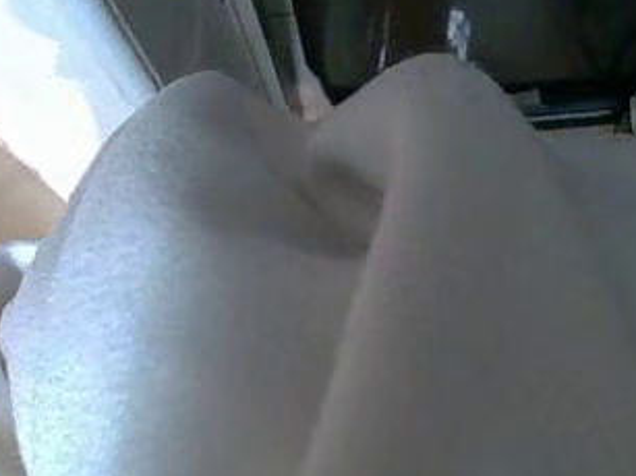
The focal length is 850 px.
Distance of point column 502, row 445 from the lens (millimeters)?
Estimated at 70 mm.
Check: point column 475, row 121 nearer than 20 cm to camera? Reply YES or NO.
YES
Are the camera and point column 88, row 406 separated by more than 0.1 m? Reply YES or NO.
NO
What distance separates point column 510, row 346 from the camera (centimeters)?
Around 7 cm.
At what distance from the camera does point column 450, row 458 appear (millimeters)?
70 mm.
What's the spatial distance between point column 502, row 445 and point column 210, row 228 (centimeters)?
My estimate is 3 cm.
